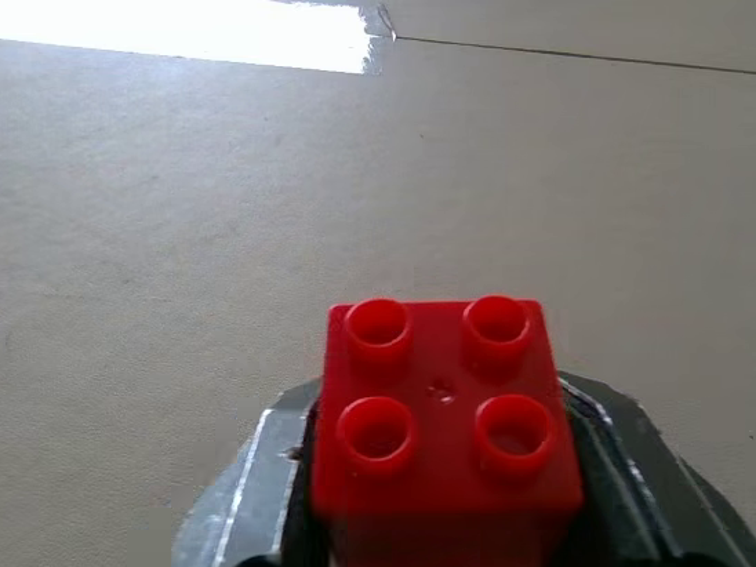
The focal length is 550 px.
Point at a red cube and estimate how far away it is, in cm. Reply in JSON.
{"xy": [440, 428], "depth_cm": 6.7}
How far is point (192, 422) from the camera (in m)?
0.104
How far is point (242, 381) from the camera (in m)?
0.110
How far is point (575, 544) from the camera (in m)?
0.066
